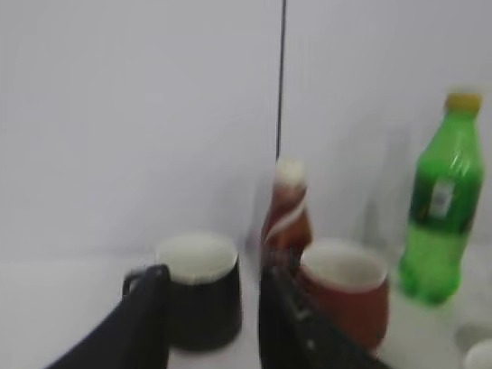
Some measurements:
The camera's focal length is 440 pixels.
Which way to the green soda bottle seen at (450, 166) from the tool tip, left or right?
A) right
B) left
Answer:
A)
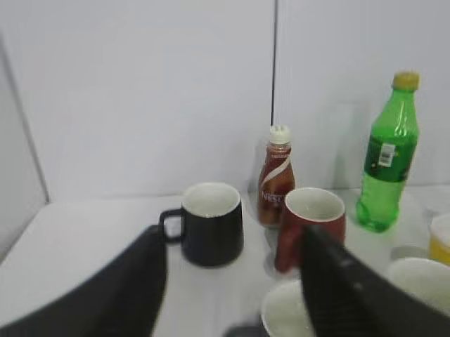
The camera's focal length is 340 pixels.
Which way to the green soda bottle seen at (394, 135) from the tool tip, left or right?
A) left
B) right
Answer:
B)
